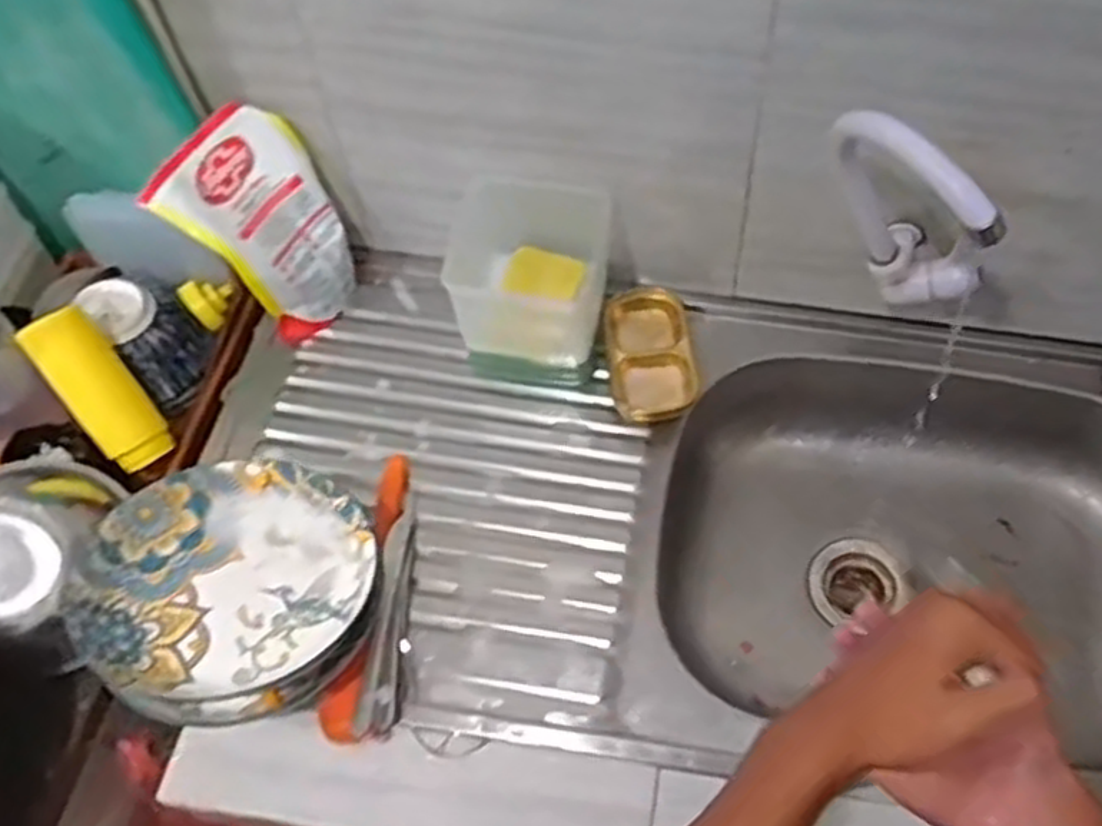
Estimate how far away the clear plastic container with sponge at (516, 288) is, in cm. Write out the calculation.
Endpoints: (538, 183), (539, 370)
Actual size ~ 18.4 cm
Size in pixels = sqrt((539 - 538)**2 + (370 - 183)**2) = 187 px
Focal length ~ 970 px
Distance from the camera = focal length * actual size / size in pixels = 970 * 18.4 / 187 = 95.4 cm
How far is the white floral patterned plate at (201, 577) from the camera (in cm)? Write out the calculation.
Endpoints: (63, 592), (373, 592)
Actual size ~ 25.2 cm
Size in pixels = 373 - 63 = 310 px
Distance from the camera = focal length * actual size / size in pixels = 970 * 25.2 / 310 = 78.9 cm
